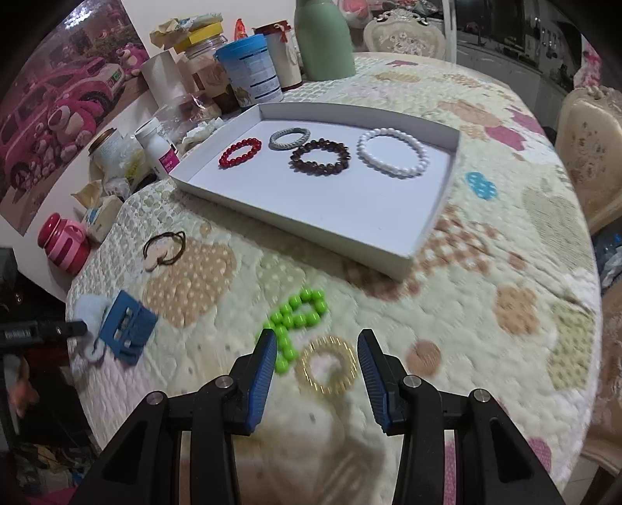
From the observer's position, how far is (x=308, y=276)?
192 mm

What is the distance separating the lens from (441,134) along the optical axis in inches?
8.92

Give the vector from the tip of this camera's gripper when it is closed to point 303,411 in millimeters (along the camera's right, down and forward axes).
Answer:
(-6, 41, -9)

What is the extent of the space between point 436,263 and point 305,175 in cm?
16.6

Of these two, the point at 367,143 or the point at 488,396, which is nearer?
the point at 488,396

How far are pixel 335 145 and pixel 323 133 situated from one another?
58 millimetres

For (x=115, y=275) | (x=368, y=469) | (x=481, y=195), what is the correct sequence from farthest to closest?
(x=115, y=275)
(x=481, y=195)
(x=368, y=469)

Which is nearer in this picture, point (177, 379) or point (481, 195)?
point (177, 379)

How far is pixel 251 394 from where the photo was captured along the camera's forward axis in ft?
0.244

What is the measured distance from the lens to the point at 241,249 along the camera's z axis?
0.221 m

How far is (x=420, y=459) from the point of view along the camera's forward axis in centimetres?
4.3

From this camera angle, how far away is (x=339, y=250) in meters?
0.187

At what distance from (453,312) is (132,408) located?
0.304m

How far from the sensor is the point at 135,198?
0.316 m

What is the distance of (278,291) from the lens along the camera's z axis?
19.1 cm

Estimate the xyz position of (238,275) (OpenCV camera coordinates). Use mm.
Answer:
(-67, 1, 208)

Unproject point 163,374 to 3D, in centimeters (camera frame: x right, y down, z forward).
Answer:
(-13.7, 9.1, 17.5)

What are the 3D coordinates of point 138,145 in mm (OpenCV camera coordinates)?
(-360, -269, 342)

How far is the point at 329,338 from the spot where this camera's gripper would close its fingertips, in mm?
37

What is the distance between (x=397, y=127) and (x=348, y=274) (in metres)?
0.221

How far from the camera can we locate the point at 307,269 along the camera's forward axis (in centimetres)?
19.5

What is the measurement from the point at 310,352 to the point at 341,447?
0.233 ft

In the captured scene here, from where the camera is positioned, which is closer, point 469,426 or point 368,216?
point 469,426

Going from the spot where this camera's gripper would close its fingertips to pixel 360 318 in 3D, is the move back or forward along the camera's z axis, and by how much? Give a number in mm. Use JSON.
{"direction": "forward", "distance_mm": 38}

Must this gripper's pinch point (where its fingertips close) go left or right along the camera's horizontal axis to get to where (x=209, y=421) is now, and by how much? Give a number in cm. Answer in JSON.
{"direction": "left", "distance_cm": 3.2}

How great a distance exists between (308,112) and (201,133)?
218mm

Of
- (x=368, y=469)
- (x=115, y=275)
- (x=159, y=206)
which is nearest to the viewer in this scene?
(x=368, y=469)
